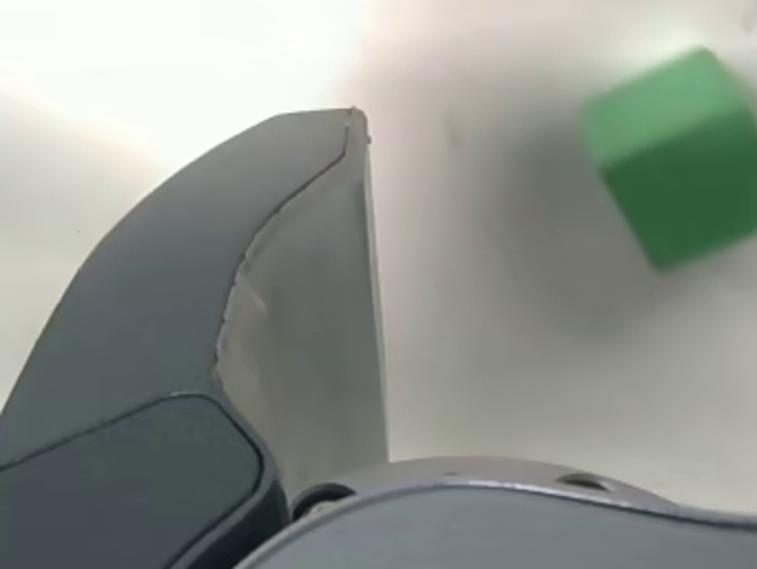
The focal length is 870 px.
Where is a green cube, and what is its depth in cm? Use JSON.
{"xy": [676, 142], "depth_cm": 22.0}
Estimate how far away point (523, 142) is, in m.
0.266
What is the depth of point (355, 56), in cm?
25.7
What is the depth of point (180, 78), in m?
0.265
